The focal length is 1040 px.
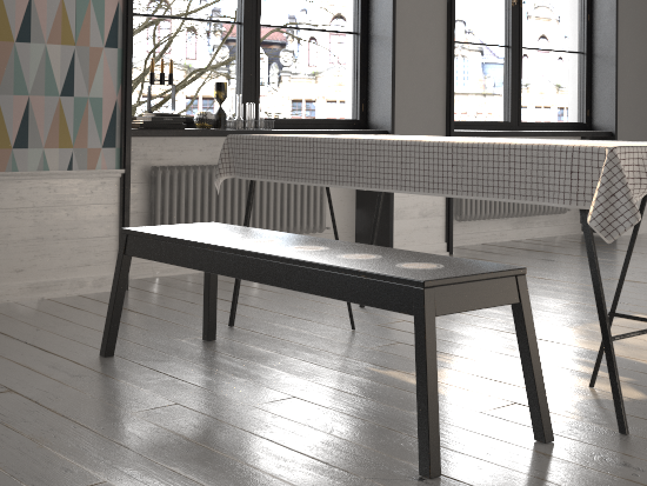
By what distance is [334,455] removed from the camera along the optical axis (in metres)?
2.73

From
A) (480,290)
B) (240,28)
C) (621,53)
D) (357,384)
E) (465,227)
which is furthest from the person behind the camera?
(621,53)

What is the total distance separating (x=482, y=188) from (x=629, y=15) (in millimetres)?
5237

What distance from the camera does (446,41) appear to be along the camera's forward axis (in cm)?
656

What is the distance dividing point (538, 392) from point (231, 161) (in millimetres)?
1844

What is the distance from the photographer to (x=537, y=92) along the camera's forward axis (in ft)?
178

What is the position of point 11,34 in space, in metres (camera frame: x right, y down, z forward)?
(-1.44, -0.96, 4.79)

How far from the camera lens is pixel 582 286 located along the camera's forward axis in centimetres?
545

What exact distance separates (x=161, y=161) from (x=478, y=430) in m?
3.18

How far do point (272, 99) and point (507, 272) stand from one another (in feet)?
136

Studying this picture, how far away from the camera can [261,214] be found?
6042 mm

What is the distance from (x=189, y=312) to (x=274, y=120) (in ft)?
5.54

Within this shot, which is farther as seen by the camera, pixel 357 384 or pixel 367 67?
pixel 367 67

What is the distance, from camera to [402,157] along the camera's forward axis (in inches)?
135

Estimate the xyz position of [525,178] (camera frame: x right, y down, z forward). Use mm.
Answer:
(591, -188, 3033)

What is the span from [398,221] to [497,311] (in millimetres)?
1783

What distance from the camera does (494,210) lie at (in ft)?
24.0

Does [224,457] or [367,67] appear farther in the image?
[367,67]

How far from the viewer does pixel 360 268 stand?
2.77 m

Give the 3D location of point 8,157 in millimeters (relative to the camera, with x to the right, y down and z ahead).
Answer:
(-1445, -399, 4856)

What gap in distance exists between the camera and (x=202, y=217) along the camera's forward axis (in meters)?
5.80

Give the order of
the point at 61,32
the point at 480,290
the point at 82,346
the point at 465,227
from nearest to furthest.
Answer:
the point at 480,290 → the point at 82,346 → the point at 61,32 → the point at 465,227

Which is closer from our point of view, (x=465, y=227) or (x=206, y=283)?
(x=206, y=283)
